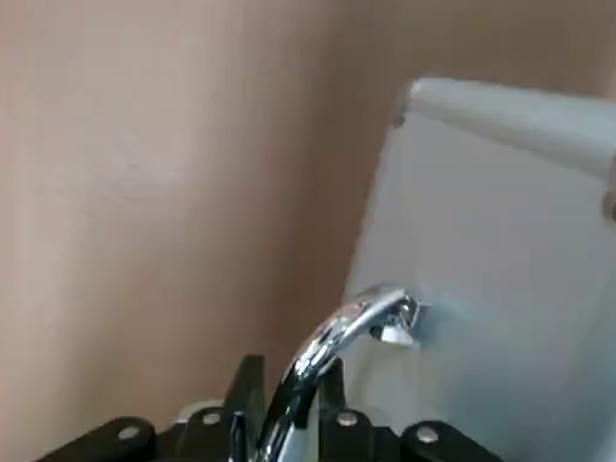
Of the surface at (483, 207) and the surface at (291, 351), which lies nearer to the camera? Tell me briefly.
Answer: The surface at (483, 207) is closest.
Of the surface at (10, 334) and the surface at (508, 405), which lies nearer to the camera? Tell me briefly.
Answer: The surface at (508, 405) is closest.
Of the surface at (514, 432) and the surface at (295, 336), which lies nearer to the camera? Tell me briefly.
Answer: The surface at (514, 432) is closest.
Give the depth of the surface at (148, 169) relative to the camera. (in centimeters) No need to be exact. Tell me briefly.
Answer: Estimated at 37 centimetres.
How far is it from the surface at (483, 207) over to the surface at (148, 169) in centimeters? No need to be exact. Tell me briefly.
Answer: Approximately 28 centimetres.
